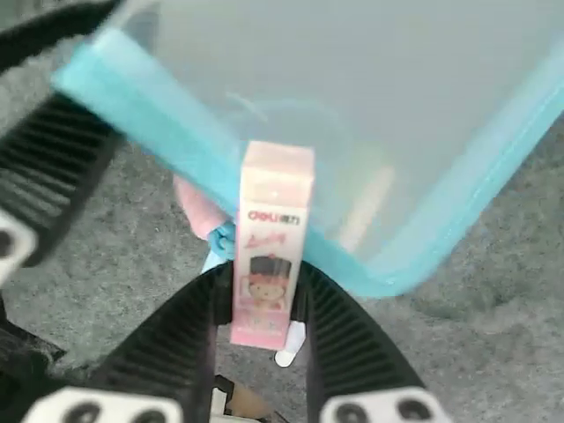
* **the pink eraser box near x=269, y=256 est. width (mm):** 18
* **sensor-to-pink eraser box near x=269, y=256 distance (mm):** 112
